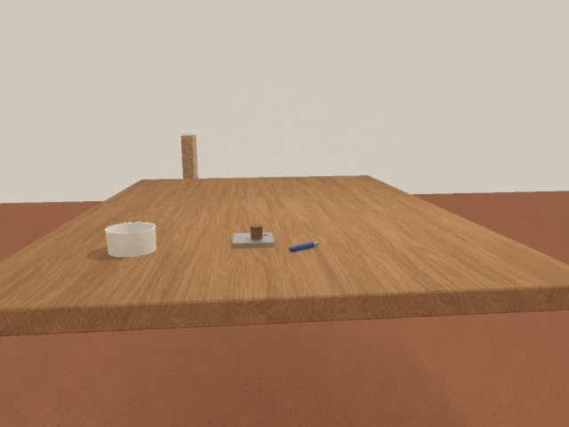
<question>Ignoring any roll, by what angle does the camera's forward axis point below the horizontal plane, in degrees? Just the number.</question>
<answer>12</answer>
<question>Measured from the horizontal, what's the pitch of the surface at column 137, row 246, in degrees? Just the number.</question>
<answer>88</answer>
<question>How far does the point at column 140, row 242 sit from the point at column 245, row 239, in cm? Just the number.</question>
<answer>15</answer>
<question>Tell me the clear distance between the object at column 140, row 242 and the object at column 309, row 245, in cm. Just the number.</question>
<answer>19</answer>
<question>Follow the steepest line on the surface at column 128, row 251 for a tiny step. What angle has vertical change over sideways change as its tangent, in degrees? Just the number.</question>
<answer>88</answer>
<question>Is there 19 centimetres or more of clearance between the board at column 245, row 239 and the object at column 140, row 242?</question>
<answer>no</answer>
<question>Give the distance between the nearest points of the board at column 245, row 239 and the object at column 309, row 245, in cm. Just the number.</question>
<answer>3</answer>
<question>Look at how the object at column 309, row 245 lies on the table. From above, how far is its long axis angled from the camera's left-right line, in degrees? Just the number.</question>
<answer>36</answer>
